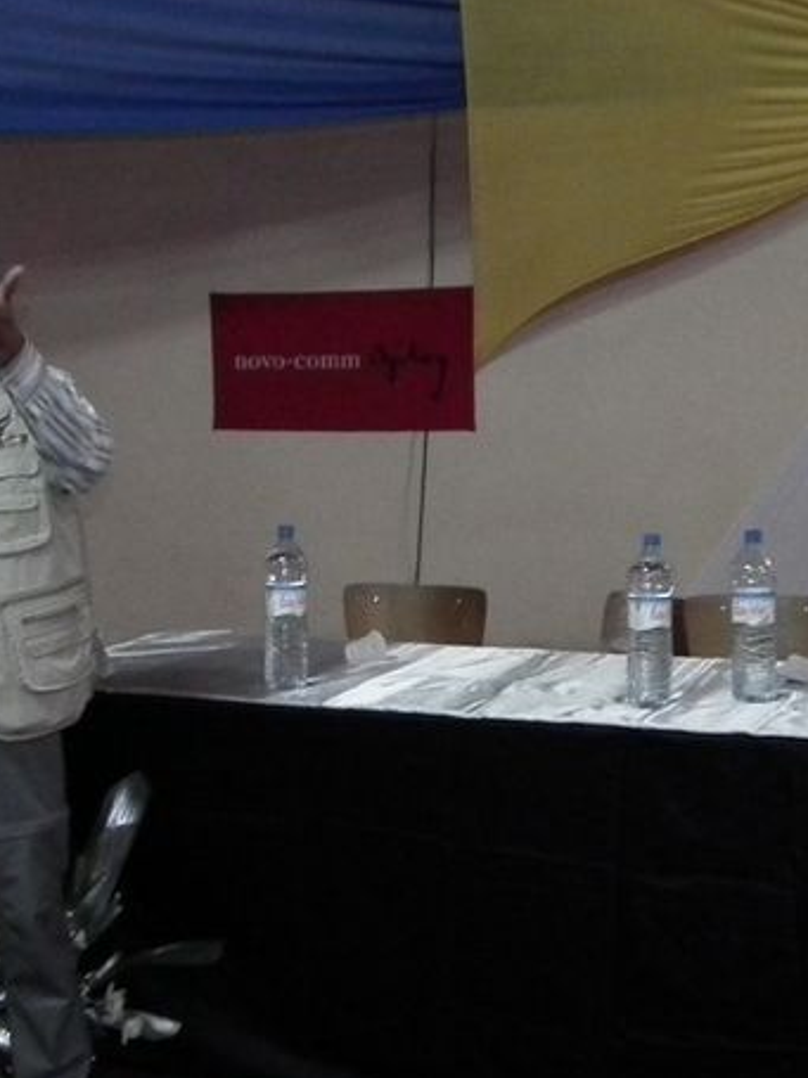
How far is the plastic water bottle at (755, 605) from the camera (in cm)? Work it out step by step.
Opposite edges: (748, 527), (758, 702)
True span ≈ 27.5 cm
Span in pixels = √((758 - 748)² + (702 - 527)²) = 175 px
Focal length ≈ 1650 px
Depth = focal length · true span / span in pixels = 1650 · 27.5 / 175 = 259.3 cm
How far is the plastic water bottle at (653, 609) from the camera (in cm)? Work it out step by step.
Opposite edges: (650, 533), (650, 709)
True span ≈ 27.7 cm
Span in pixels = 709 - 533 = 176 px
Depth = focal length · true span / span in pixels = 1650 · 27.7 / 176 = 259.7 cm
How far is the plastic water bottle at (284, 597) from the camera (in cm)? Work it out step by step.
Opposite edges: (287, 524), (286, 690)
True span ≈ 27.9 cm
Span in pixels = √((287 - 286)² + (690 - 524)²) = 166 px
Depth = focal length · true span / span in pixels = 1650 · 27.9 / 166 = 277.3 cm
